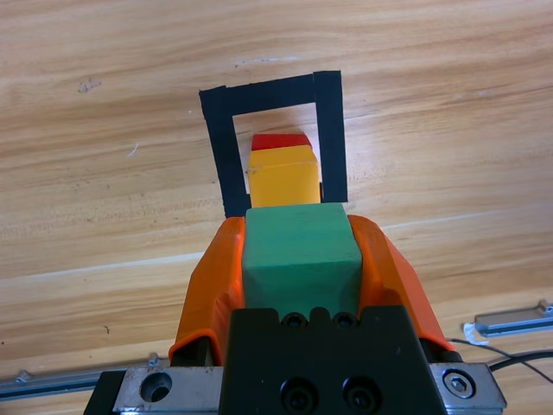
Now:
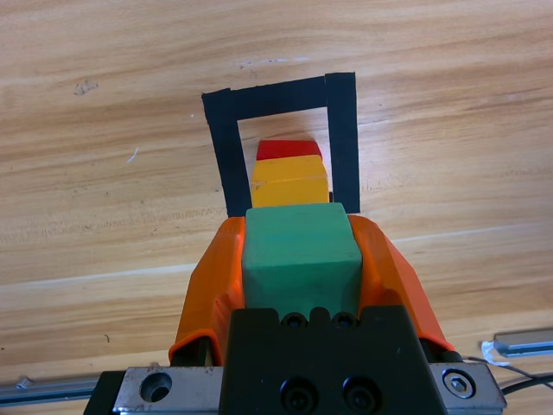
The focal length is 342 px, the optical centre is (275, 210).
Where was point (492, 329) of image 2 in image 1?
[473, 311]
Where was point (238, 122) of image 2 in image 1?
[233, 117]
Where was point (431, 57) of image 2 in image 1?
[409, 56]
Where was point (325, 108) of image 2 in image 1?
[313, 104]
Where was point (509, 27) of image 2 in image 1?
[477, 29]
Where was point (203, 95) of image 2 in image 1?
[200, 92]
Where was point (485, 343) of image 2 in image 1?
[467, 325]
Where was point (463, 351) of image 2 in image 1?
[447, 334]
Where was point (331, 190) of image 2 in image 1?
[321, 181]
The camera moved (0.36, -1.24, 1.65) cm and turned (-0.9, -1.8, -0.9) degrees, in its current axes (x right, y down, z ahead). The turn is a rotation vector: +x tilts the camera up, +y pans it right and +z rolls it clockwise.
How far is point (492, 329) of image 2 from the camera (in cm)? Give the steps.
Same point in image 1: (473, 311)
Lens distortion: small
With the camera's turn undone = (473, 311) rotated by (0.9, 1.8, 0.9) degrees = (485, 310)
Shift in y = 310 - 329 = -19 px
Pixels from centre = 310 - 210 = 100 px
Depth = (focal length × move down - pixels from centre × move ahead) / shift = (342 × (-1.24) - 100 × 1.65) / (-19) = (-424.08 - 165) / (-19) = -589.08 / (-19) = 31.0 cm
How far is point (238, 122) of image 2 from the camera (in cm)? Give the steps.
Same point in image 1: (233, 117)
Lens distortion: small
With the camera's turn undone = (233, 117) rotated by (0.9, 1.8, 0.9) degrees = (245, 111)
Shift in y = 111 - 122 = -11 px
Pixels from centre = 111 - 210 = -99 px
Depth = (focal length × move down - pixels from centre × move ahead) / shift = (342 × (-1.24) - (-99) × 1.65) / (-11) = (-424.08 - (-163.35)) / (-11) = -260.73 / (-11) = 23.7 cm
